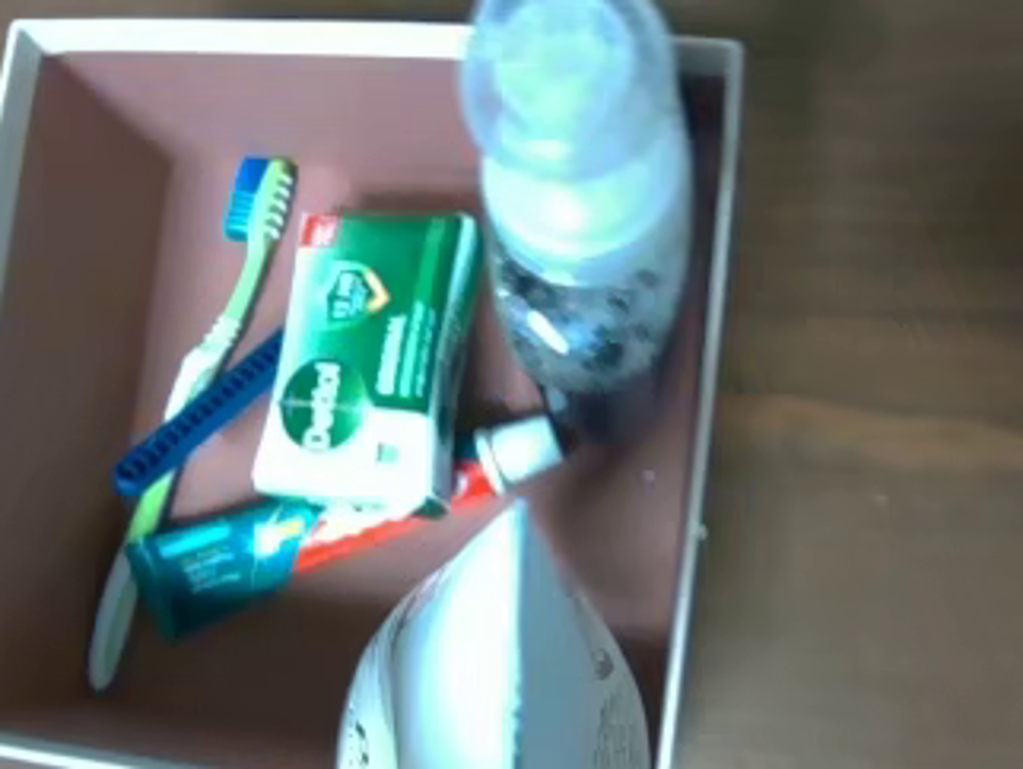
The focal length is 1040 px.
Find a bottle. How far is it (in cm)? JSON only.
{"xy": [570, 74], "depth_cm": 16.7}
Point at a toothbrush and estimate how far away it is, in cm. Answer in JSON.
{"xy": [265, 179], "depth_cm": 33.9}
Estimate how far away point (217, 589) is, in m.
0.332
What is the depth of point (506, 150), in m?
0.176
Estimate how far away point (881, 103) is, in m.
0.322
